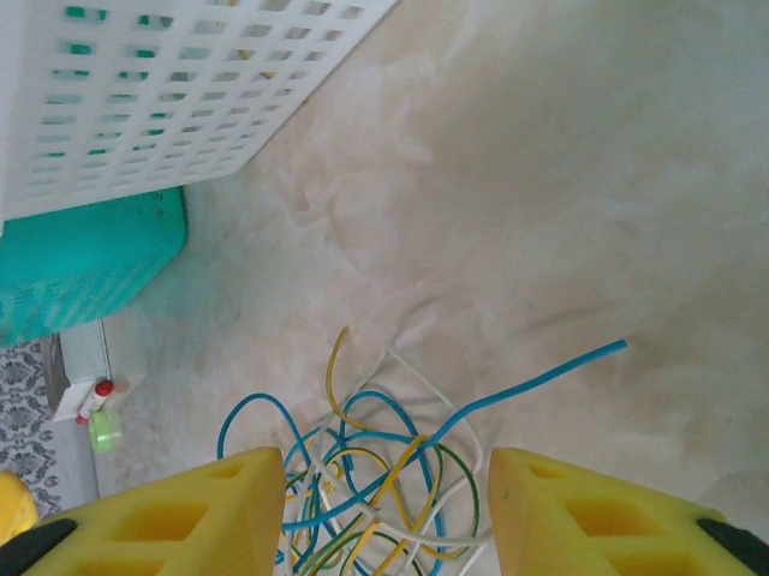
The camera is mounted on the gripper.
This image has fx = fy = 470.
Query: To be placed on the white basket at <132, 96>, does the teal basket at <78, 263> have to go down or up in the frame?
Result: Up.
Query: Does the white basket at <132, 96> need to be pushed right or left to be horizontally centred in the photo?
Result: Right.
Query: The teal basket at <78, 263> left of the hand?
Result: Yes.
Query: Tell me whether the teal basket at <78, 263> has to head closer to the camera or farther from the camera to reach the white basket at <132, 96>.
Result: Closer.
